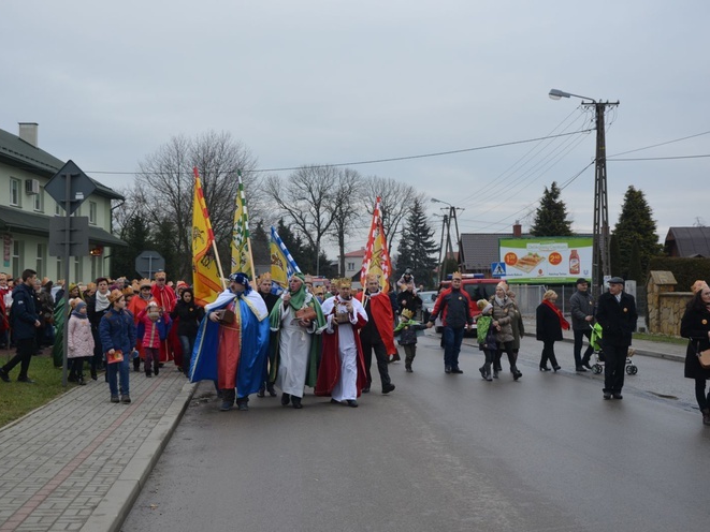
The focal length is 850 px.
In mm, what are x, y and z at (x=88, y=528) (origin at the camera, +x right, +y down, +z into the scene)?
(-1673, 1649, 5335)

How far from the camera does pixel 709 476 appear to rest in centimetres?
725

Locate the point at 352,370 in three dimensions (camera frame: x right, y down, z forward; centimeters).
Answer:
(-3, 148, 1203)

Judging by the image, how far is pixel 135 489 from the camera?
6585 millimetres

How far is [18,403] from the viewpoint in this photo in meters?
11.0

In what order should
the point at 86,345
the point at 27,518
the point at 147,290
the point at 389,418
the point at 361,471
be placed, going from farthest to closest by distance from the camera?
1. the point at 147,290
2. the point at 86,345
3. the point at 389,418
4. the point at 361,471
5. the point at 27,518

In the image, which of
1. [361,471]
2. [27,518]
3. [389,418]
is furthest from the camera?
[389,418]

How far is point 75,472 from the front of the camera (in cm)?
697

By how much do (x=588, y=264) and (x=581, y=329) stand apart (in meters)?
36.9

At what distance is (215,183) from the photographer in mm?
52392

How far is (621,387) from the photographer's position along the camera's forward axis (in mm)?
12602

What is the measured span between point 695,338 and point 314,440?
4.89 metres

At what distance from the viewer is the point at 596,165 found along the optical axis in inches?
1230

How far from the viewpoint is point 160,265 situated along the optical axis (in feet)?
87.0

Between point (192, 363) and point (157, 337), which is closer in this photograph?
point (192, 363)

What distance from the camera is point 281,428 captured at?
9963 millimetres

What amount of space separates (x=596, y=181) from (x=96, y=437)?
25976 mm

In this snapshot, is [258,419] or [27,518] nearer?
[27,518]

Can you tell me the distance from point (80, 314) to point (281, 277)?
12.7ft

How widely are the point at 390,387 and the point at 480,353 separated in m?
9.74

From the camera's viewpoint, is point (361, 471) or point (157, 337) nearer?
point (361, 471)

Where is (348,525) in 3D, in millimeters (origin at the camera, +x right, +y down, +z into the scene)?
(-44, 1770, 5793)

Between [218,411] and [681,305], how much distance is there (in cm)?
1938
